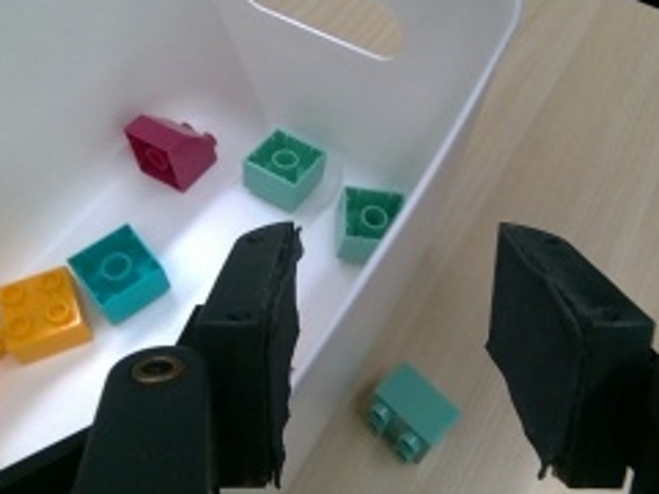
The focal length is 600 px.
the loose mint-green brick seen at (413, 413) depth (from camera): 9.3 inches.
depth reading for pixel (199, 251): 11.9 inches.
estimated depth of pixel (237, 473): 3.2 inches.
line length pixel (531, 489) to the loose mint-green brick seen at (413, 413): 2.6 inches.
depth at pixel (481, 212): 12.9 inches.
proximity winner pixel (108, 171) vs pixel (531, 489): Pixel (531, 489).
